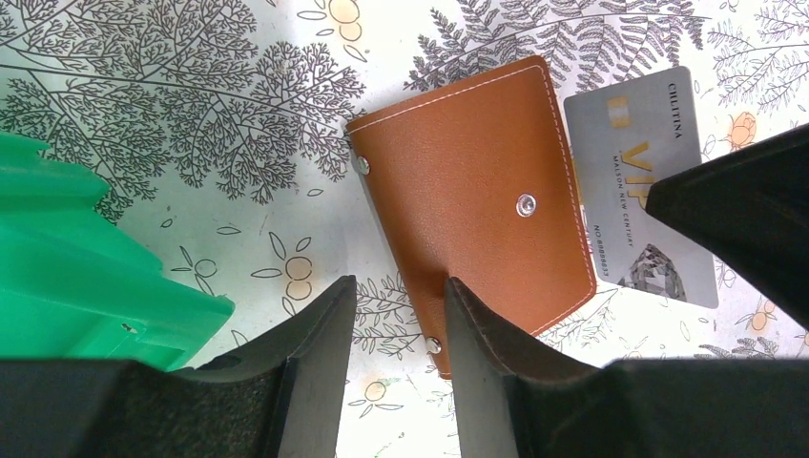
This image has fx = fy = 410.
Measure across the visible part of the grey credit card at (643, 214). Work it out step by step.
True size ≈ 8.3 cm
Edge pixels: (626, 82), (654, 293)
Size in the image = √((654 − 626)² + (293 − 82)²) = 213 px
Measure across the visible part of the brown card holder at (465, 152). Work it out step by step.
True size ≈ 7.9 cm
Edge pixels: (392, 251), (576, 185)
Size in the image = √((576 − 392)² + (251 − 185)²) = 195 px
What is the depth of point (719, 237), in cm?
12.7
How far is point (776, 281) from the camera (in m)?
0.113
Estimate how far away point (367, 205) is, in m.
0.157
